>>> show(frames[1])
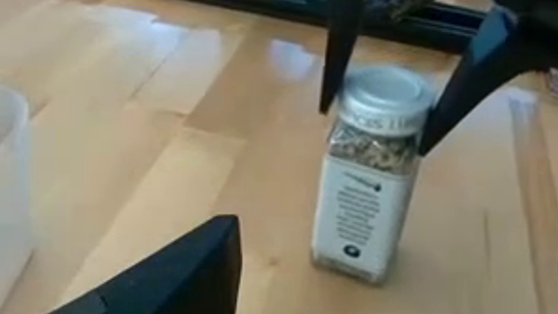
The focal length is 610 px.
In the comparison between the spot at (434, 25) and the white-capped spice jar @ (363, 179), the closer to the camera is the white-capped spice jar @ (363, 179).
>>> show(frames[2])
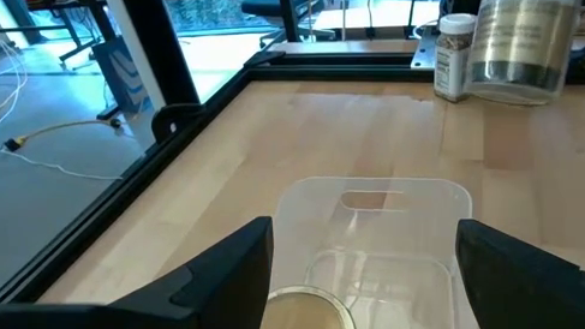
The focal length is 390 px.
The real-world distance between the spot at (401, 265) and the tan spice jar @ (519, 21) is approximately 20.5 centimeters.
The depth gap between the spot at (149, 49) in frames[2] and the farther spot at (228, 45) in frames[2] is 224.3 centimeters.
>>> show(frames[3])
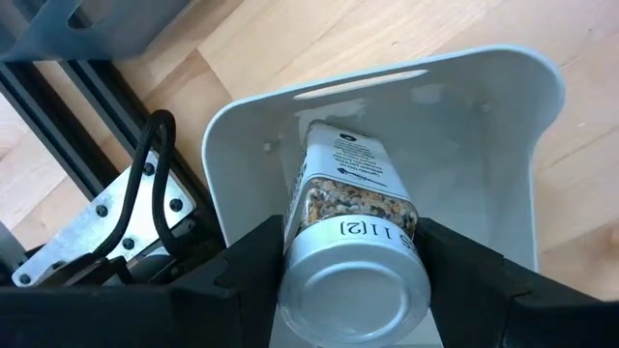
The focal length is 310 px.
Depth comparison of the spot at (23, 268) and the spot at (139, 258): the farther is the spot at (23, 268).
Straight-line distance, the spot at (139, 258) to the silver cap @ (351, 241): 20.5 centimeters.
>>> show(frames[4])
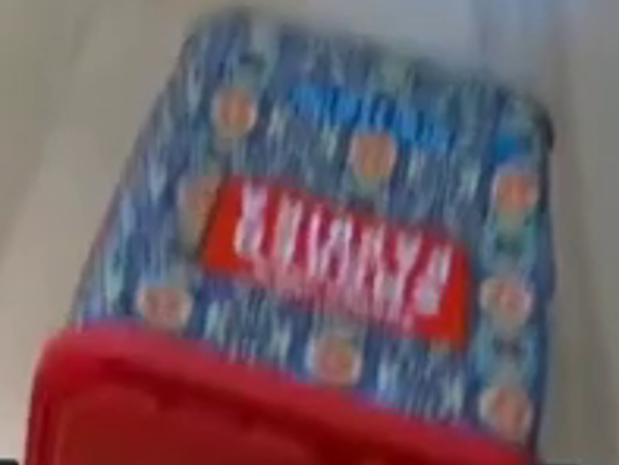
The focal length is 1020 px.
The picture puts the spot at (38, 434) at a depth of 12.7 centimeters.
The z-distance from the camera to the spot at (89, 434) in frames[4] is 12.3 centimeters.
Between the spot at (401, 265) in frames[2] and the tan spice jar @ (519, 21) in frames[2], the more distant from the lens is the spot at (401, 265) in frames[2].
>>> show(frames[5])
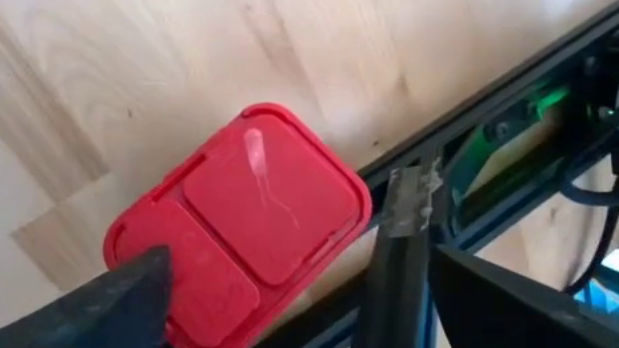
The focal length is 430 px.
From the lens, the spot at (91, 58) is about 16.1 centimeters away.
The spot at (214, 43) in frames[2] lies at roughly 363.6 centimeters from the camera.
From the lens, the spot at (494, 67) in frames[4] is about 27.1 centimeters away.
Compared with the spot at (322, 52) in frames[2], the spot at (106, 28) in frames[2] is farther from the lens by 212.9 centimeters.
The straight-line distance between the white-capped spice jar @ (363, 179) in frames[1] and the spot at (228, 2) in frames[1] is 35.8 centimeters.
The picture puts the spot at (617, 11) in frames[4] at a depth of 30.7 centimeters.
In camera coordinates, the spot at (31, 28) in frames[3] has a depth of 14.2 centimeters.
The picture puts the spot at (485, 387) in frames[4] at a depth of 12.6 centimeters.
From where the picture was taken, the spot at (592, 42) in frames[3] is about 16.4 centimeters away.
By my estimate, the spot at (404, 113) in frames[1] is 25.6 centimeters from the camera.
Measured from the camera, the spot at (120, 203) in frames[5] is 18.1 centimeters away.
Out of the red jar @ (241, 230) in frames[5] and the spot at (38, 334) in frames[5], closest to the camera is the spot at (38, 334) in frames[5].
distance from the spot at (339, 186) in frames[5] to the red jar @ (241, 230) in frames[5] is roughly 3.0 centimeters
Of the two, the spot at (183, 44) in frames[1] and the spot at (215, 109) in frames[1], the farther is the spot at (183, 44) in frames[1].
